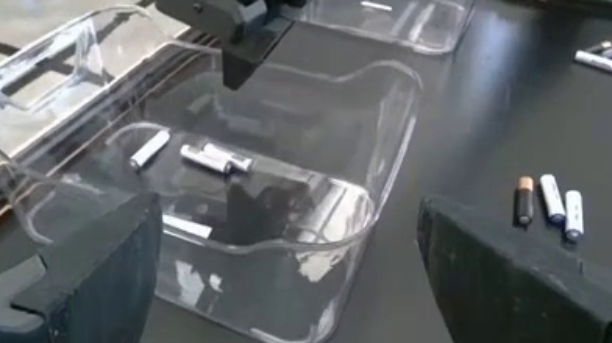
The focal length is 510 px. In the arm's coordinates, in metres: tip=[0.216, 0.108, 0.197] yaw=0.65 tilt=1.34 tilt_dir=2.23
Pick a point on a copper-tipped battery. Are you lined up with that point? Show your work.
Copper-tipped battery: pixel (525, 187)
Going straight down, the gripper lands: below the picture
Offset right in the picture: about 0.192 m
Offset up in the picture: about 0.213 m
Picture right, in the arm's axes = (cos(yaw), sin(yaw)) = (cos(0.65), sin(0.65)) = (0.796, 0.605)
Picture up, in the arm's axes = (-sin(yaw), cos(yaw)) = (-0.605, 0.796)
Move = offset right * picture right + offset up * picture up = 0.192 * (0.796, 0.605) + 0.213 * (-0.605, 0.796) = (0.024, 0.286) m
New position = tip + move = (0.216, 0.108) + (0.024, 0.286) = (0.240, 0.394) m
Length of the move = sqrt(0.024^2 + 0.286^2) = 0.287 m
Lined up (within 0.02 m)? 0.287 >= 0.02, so no
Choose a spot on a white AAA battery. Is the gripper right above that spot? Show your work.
White AAA battery: pixel (573, 197)
Going straight down, the gripper lands: below the picture
Offset right in the picture: about 0.222 m
Offset up in the picture: about 0.201 m
Picture right, in the arm's axes = (cos(yaw), sin(yaw)) = (cos(0.65), sin(0.65)) = (0.796, 0.605)
Picture up, in the arm's axes = (-sin(yaw), cos(yaw)) = (-0.605, 0.796)
Move = offset right * picture right + offset up * picture up = 0.222 * (0.796, 0.605) + 0.201 * (-0.605, 0.796) = (0.055, 0.294) m
New position = tip + move = (0.216, 0.108) + (0.055, 0.294) = (0.271, 0.402) m
Length of the move = sqrt(0.055^2 + 0.294^2) = 0.299 m
Lined up (within 0.02 m)? 0.299 >= 0.02, so no
